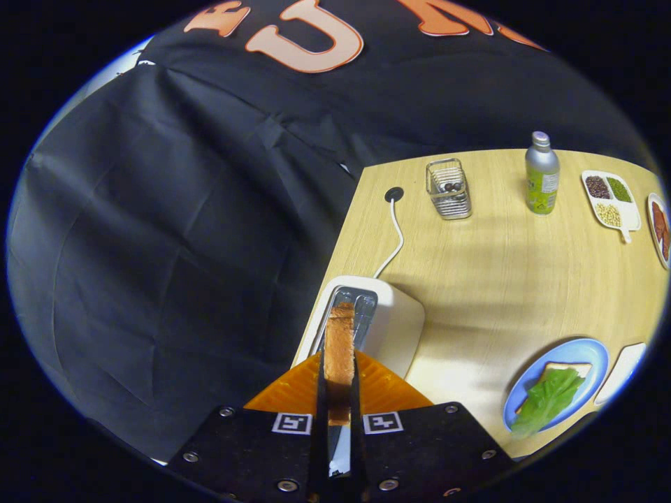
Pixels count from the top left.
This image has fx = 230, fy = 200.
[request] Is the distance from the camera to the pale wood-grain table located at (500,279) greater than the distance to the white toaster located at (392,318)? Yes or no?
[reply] Yes
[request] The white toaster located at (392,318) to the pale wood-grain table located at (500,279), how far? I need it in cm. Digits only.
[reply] 22.6
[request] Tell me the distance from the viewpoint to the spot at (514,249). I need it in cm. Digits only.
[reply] 32.4
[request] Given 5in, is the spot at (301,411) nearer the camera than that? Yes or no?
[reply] Yes
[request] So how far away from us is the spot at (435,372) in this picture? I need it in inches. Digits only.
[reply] 12.5
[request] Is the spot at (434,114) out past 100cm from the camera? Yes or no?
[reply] No
